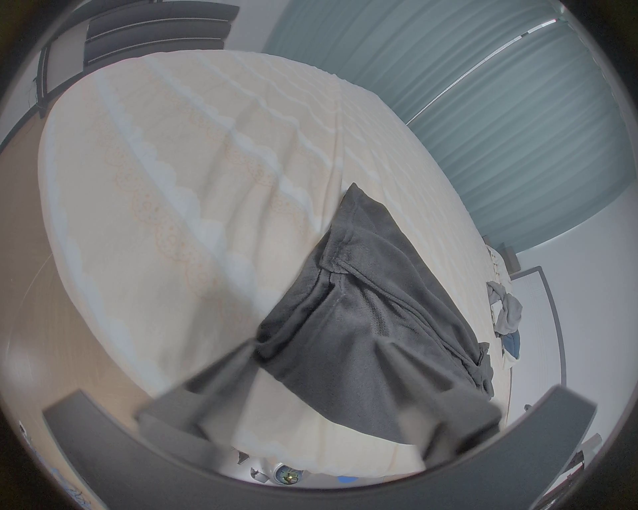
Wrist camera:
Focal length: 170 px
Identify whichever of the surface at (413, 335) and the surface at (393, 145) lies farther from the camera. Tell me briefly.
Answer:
The surface at (393, 145), I'd say.
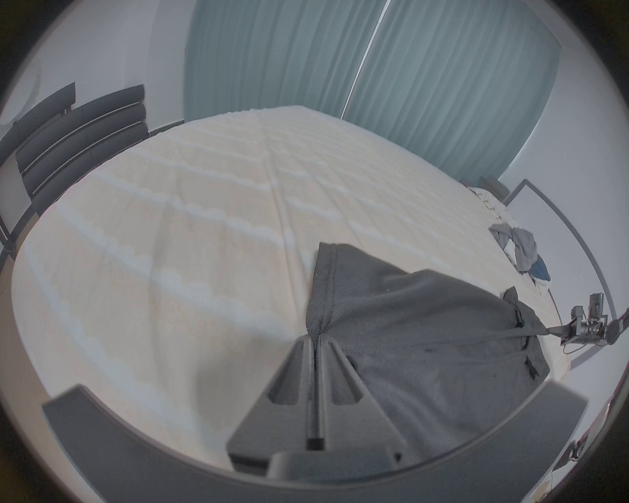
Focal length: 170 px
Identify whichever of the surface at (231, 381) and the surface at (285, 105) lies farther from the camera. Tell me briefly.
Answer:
The surface at (285, 105), I'd say.
